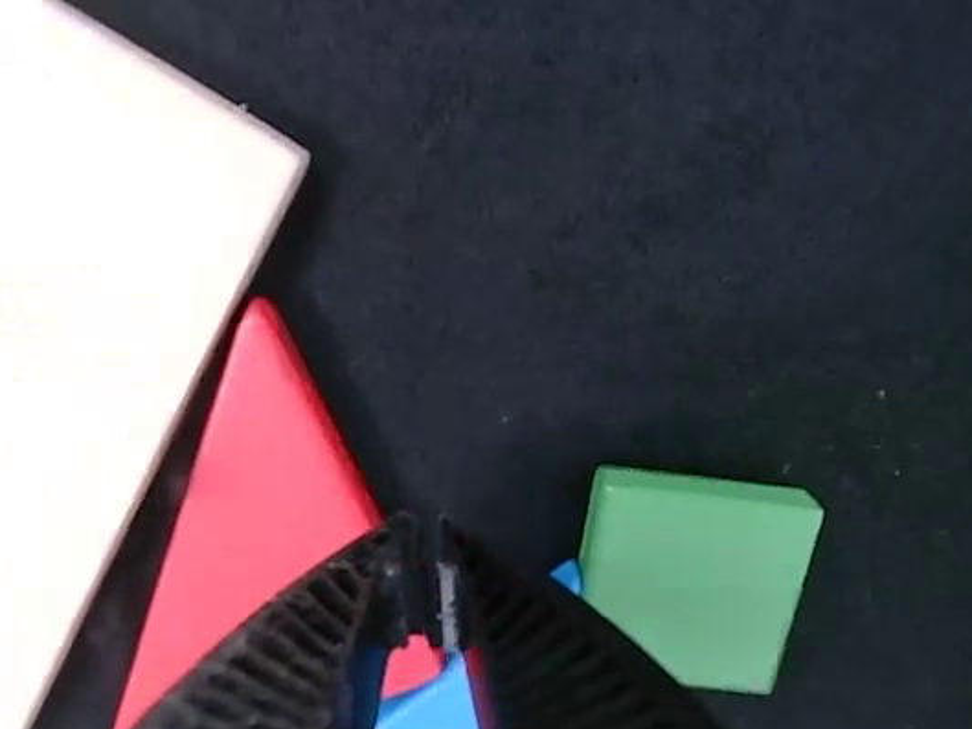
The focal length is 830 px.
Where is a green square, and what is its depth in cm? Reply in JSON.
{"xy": [702, 575], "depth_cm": 13.9}
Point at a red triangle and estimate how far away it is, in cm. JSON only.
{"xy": [247, 533], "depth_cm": 14.3}
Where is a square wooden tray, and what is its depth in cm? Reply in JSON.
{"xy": [63, 296], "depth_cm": 12.7}
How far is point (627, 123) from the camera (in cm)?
12.2
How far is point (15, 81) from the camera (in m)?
0.12
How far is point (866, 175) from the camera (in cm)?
12.6
